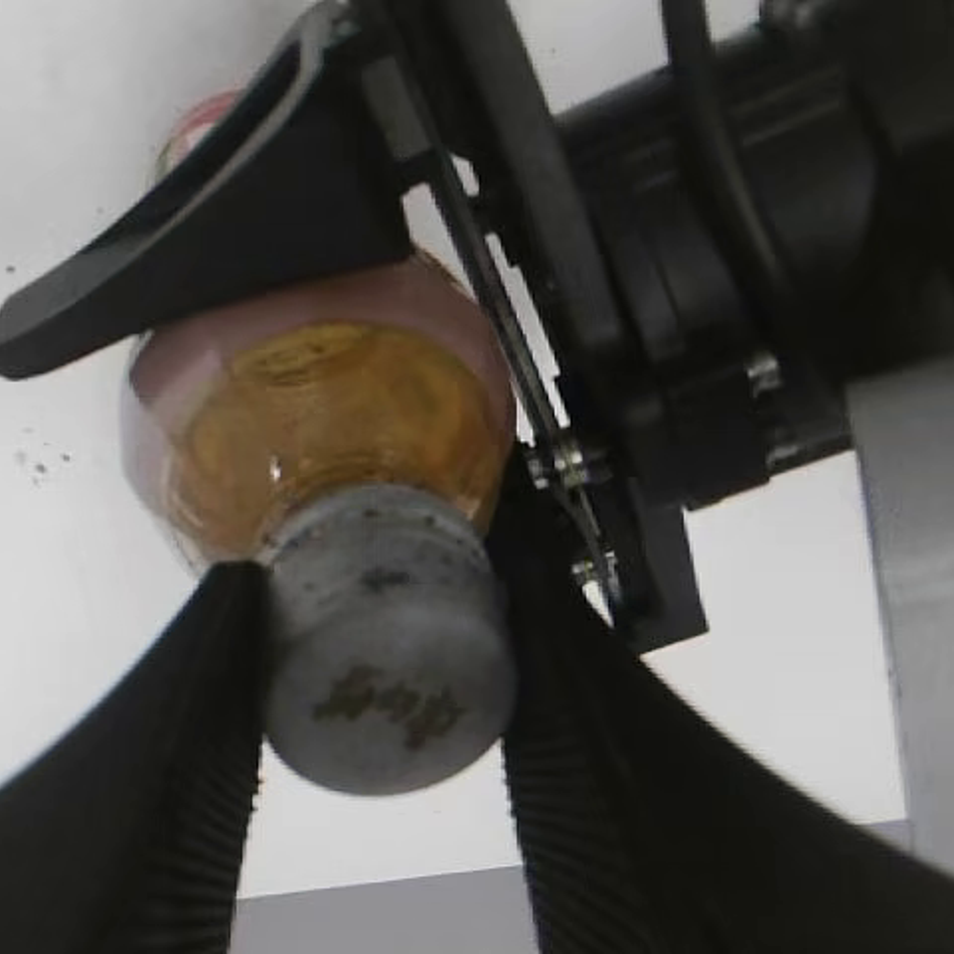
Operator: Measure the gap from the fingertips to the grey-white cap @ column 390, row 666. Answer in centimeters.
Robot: 2.0 centimeters
